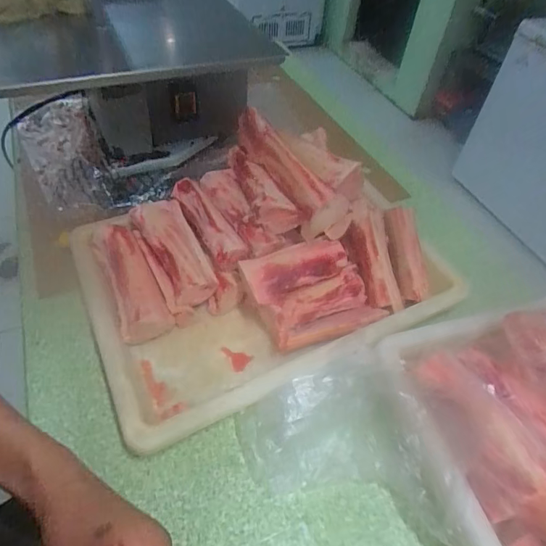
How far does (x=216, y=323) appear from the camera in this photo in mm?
757

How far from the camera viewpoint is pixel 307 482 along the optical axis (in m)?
0.57

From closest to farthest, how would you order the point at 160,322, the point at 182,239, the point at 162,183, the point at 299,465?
the point at 299,465, the point at 160,322, the point at 182,239, the point at 162,183

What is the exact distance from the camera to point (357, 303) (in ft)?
2.46

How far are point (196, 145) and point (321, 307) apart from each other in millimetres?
568

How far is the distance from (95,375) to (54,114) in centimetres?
80.7

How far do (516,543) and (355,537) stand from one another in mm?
187

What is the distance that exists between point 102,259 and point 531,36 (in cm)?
190.3

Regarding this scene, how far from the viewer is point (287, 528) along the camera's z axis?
55.7 centimetres

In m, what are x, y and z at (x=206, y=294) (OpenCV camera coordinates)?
(-0.113, 0.035, 0.728)

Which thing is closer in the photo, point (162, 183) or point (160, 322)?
point (160, 322)

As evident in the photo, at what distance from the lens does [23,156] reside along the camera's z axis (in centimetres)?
102.0

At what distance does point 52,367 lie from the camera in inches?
27.05

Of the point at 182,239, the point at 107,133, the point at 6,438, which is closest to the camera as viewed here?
the point at 6,438

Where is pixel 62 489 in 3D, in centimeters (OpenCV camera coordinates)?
(-14.7, 15.2, 31.2)

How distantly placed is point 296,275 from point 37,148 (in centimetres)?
76.5

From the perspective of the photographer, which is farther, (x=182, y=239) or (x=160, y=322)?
(x=182, y=239)

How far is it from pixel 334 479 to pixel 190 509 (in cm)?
19.4

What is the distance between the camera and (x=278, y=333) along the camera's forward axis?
0.67m

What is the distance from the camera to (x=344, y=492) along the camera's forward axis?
0.59 metres

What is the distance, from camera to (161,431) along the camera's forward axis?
55.9cm

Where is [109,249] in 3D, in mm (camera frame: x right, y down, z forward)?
(-287, -43, 752)

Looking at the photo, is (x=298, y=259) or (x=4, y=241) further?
(x=4, y=241)
